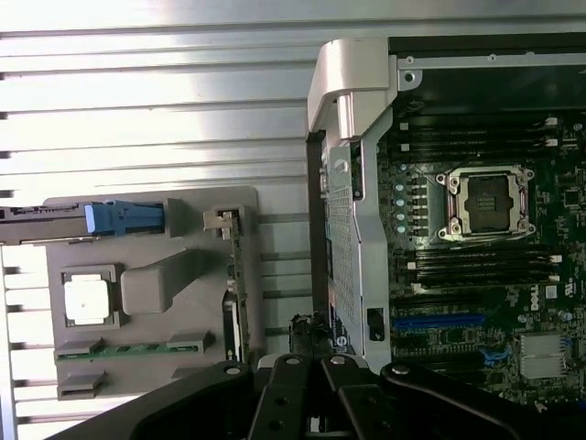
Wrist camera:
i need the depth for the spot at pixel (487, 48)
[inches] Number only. 8.3
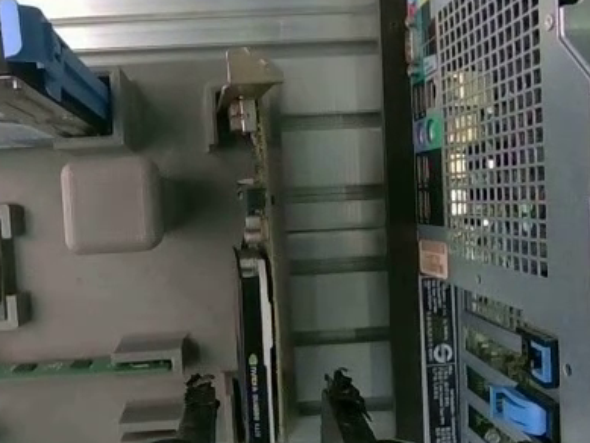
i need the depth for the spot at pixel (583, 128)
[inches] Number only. 6.9
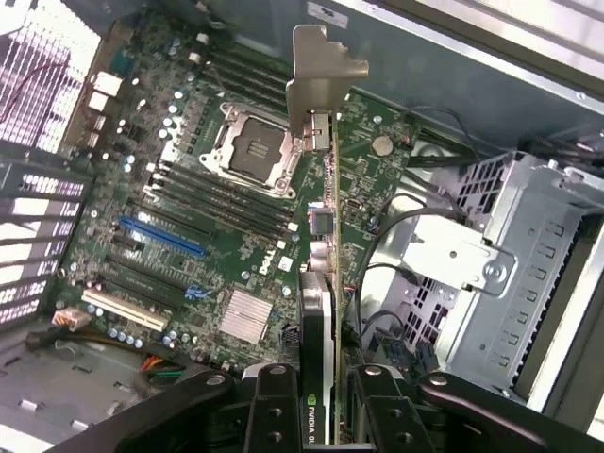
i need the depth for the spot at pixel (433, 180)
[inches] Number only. 15.5
